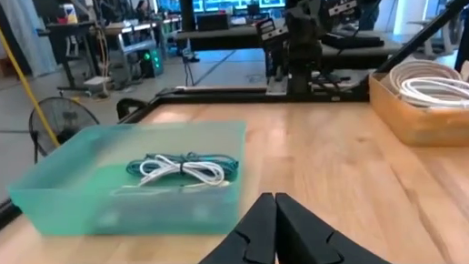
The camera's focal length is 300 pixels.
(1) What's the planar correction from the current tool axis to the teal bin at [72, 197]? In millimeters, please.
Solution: It's 190mm left and 92mm down.
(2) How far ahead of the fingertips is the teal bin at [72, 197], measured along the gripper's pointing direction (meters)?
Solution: Still 0.170m.
